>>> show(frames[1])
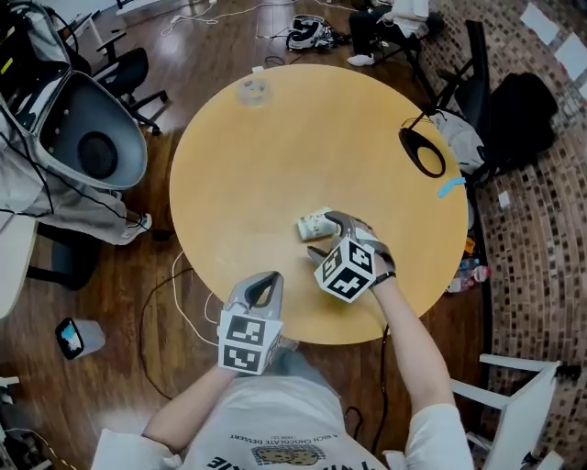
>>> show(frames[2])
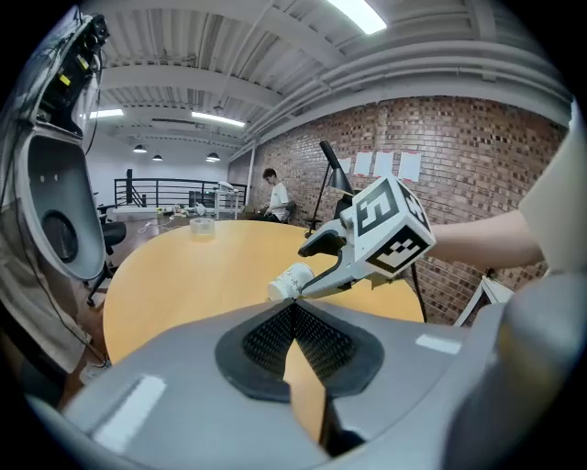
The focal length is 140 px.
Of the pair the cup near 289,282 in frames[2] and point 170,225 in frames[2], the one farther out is point 170,225 in frames[2].
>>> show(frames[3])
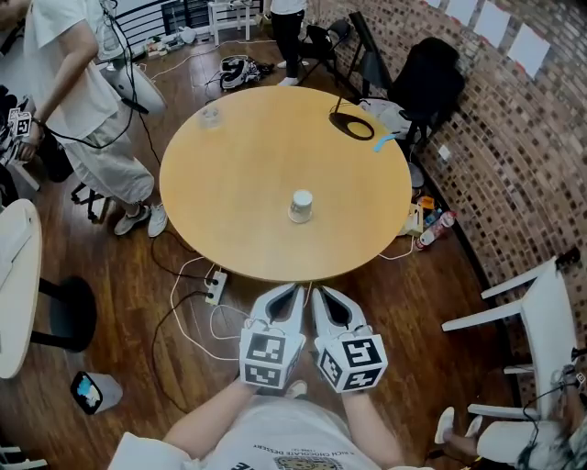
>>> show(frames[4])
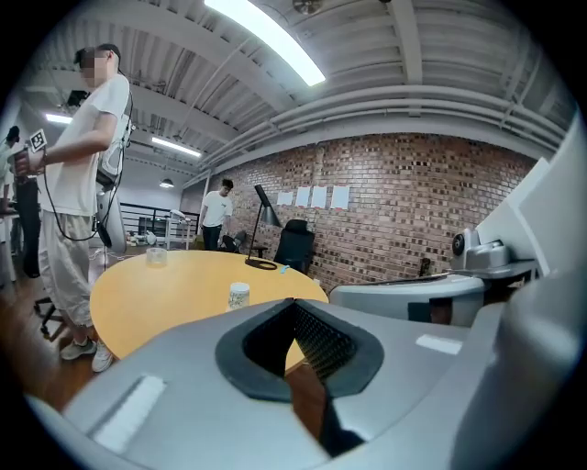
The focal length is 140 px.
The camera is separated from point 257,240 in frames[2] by 0.623 m.
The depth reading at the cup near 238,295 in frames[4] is 0.353 m.
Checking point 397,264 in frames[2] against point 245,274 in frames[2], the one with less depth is point 397,264 in frames[2].
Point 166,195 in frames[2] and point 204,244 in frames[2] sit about 4.860 m from each other.
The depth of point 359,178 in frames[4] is 1.573 m.
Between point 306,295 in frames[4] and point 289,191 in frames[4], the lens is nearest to point 306,295 in frames[4].
